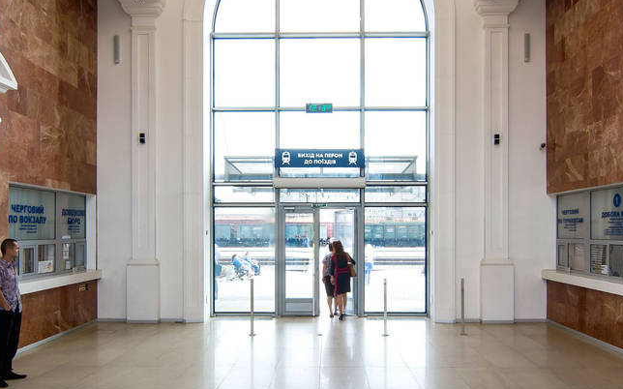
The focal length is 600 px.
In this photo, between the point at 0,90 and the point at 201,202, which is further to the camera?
the point at 201,202

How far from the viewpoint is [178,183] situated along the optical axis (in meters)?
11.5

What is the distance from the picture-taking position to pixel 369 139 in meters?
12.5

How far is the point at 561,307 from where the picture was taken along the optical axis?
10.5 m

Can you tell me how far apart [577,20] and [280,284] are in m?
7.27

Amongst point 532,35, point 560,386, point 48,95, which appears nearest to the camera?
point 560,386

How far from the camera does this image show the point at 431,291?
39.2 ft

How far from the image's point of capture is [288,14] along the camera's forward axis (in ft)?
41.7

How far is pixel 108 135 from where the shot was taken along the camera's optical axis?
1162 cm

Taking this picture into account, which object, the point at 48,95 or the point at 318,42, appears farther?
the point at 318,42

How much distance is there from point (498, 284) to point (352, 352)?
3.96 metres

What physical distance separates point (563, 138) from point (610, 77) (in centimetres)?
180

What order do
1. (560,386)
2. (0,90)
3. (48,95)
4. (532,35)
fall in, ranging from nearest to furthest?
(560,386) → (0,90) → (48,95) → (532,35)

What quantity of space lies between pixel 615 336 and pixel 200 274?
279 inches

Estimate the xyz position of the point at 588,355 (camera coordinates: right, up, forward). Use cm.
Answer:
(386, -224, 828)

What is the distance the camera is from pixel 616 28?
8637 mm

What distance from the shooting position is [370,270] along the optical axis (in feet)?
40.6

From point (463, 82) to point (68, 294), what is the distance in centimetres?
811

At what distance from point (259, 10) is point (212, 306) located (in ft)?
20.5

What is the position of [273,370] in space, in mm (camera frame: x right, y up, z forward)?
(-479, -2202, 7482)

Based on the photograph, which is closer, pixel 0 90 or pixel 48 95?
pixel 0 90

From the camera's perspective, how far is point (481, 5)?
11355mm

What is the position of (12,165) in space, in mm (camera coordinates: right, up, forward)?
(-4196, 394, 8490)
